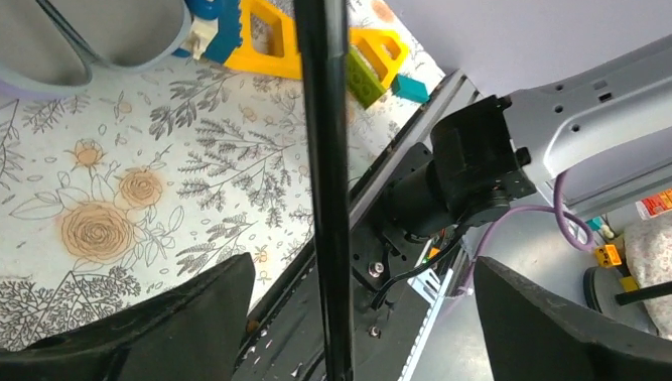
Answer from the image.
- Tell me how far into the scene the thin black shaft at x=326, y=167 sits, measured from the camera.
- Depth: 7.8 cm.
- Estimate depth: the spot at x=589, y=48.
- 55.3 cm or so.
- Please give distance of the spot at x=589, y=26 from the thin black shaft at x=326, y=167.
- About 60.1 cm apart.
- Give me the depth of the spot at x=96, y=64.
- Its depth is about 33.1 cm.
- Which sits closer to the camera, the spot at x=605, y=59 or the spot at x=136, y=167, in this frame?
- It looks like the spot at x=136, y=167 is nearer.
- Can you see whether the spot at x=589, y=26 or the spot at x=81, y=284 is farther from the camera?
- I'd go with the spot at x=589, y=26.
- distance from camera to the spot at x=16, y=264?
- About 25.1 cm from the camera.
